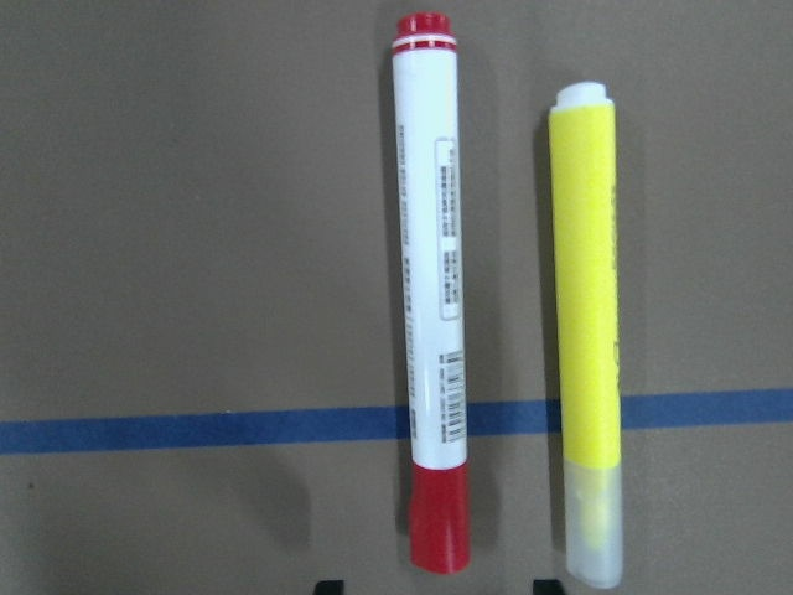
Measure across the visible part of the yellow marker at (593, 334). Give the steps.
Real size ~ 1.5 cm
Edge pixels: (558, 336), (618, 334)
Apparent size = sqrt((618 - 558)**2 + (336 - 334)**2) = 60 px
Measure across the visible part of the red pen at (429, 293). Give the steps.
Real size ~ 1.5 cm
Edge pixels: (404, 294), (462, 292)
Apparent size = sqrt((462 - 404)**2 + (294 - 292)**2) = 58 px
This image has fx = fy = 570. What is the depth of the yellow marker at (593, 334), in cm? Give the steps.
Depth = focal length * real size / apparent size = 570 * 1.5 / 60 = 14.2 cm
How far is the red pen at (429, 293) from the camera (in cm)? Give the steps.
Depth = focal length * real size / apparent size = 570 * 1.5 / 58 = 14.7 cm
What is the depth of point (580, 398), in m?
0.149
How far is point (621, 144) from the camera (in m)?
0.150
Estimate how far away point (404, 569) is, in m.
0.172
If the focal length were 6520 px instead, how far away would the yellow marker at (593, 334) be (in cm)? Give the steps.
Depth = focal length * real size / apparent size = 6520 * 1.5 / 60 = 163.0 cm
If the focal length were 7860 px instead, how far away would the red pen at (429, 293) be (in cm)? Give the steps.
Depth = focal length * real size / apparent size = 7860 * 1.5 / 58 = 203.3 cm
